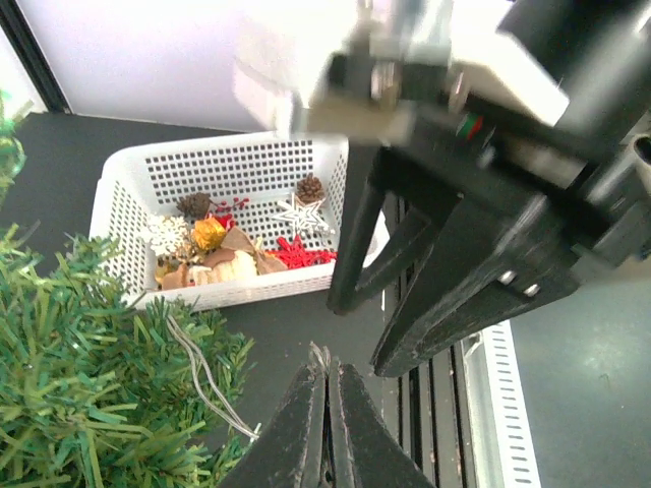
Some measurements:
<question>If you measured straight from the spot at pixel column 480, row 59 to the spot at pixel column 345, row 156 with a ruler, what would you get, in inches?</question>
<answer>19.7 in or so.</answer>
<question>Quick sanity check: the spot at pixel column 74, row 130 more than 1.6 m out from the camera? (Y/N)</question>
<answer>N</answer>
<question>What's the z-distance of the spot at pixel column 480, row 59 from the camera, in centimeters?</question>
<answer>It's 9.2 cm away.</answer>
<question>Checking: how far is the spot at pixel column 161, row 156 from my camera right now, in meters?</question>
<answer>It's roughly 0.578 m from the lens.</answer>
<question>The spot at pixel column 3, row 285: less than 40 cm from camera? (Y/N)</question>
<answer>Y</answer>
